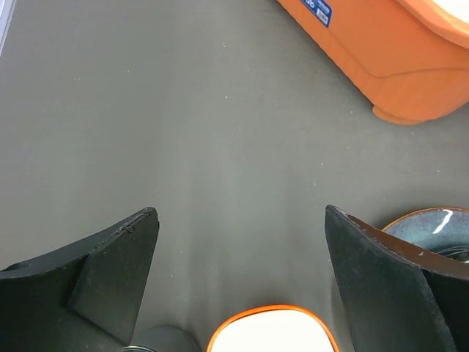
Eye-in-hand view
Q: gripper has to go left to reach the blue-grey plate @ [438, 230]? (yes/no)
A: No
Q: What is the projected distance from the fingertips to the blue-grey plate along the approach direction?
A: Around 7.0 cm
